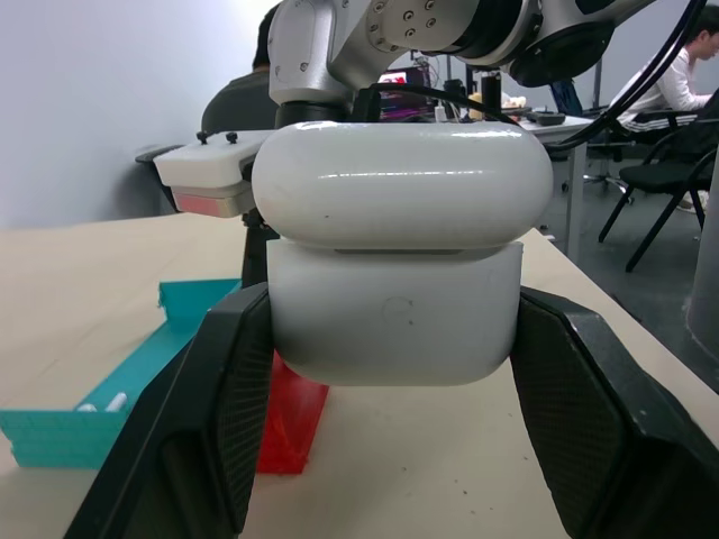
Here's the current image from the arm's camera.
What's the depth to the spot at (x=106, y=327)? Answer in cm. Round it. About 39 centimeters
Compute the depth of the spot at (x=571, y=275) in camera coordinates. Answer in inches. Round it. About 16 inches
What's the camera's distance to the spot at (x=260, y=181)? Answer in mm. About 79 millimeters
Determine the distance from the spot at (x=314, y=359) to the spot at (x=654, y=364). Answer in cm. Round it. About 27 centimeters
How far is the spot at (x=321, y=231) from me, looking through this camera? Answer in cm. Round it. About 8 centimeters
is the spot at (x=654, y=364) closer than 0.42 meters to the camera Yes
